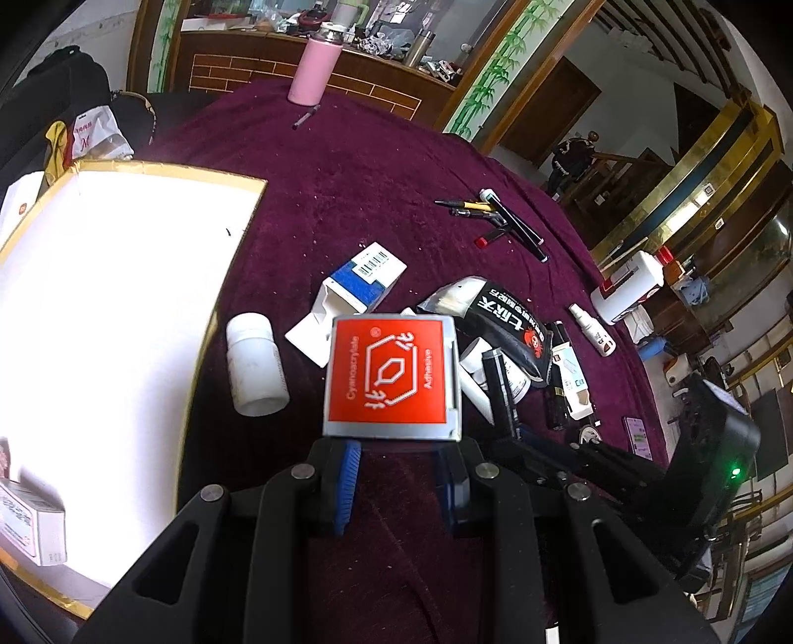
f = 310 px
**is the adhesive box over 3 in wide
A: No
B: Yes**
A: No

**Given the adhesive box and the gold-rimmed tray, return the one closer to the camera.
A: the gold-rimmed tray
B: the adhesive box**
B: the adhesive box

